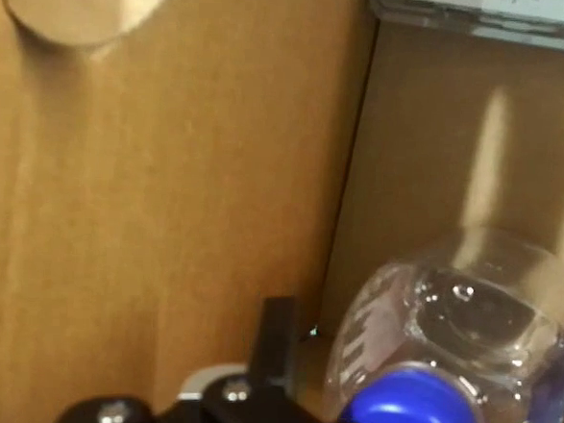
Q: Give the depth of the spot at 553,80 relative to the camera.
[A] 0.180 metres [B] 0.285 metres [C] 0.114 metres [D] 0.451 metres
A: [B]
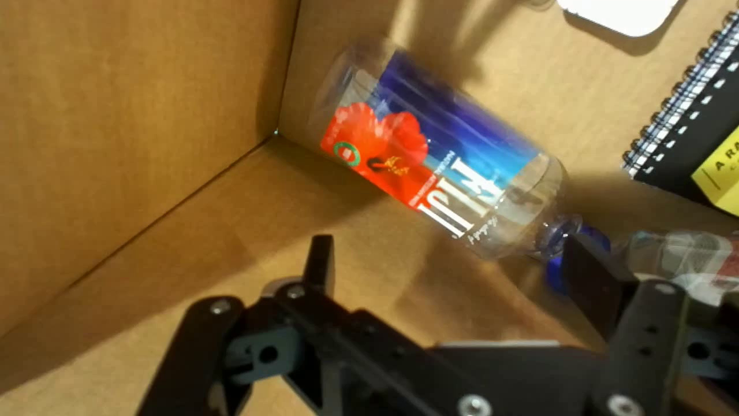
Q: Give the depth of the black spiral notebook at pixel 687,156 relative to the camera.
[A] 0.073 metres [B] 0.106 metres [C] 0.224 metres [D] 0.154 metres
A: [C]
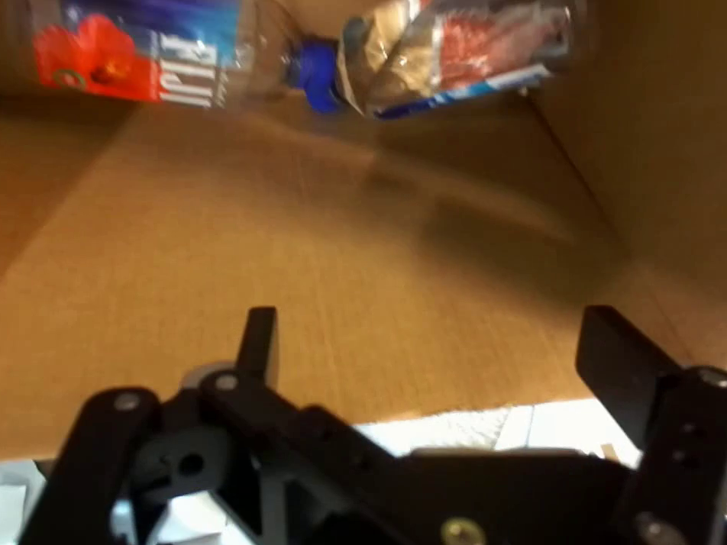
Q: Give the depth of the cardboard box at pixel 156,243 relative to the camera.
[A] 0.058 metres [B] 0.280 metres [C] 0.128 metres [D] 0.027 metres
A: [B]
